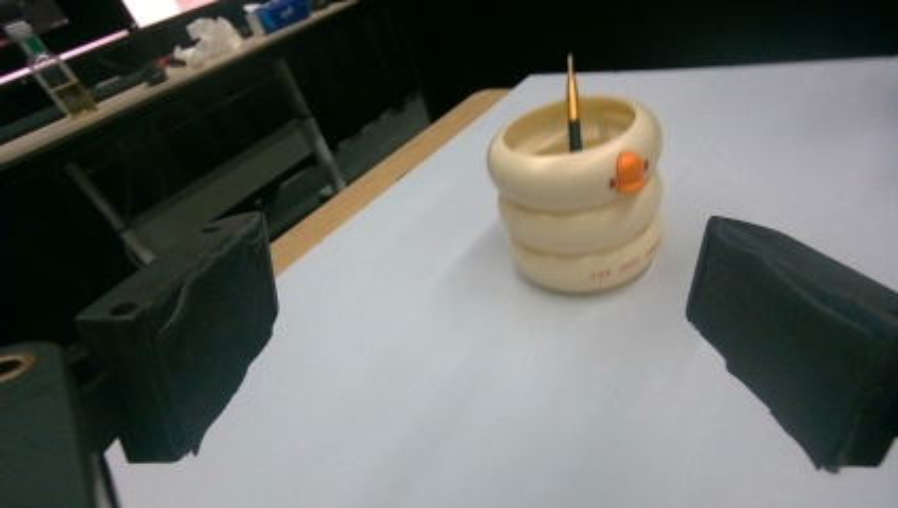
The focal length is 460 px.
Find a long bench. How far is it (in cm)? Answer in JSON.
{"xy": [136, 102], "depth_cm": 100.8}
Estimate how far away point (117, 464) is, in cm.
30.0
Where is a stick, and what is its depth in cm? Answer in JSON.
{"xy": [572, 102], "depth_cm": 29.8}
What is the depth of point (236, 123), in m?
1.734
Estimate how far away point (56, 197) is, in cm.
131.1
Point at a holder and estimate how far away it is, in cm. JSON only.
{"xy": [577, 208], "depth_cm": 25.8}
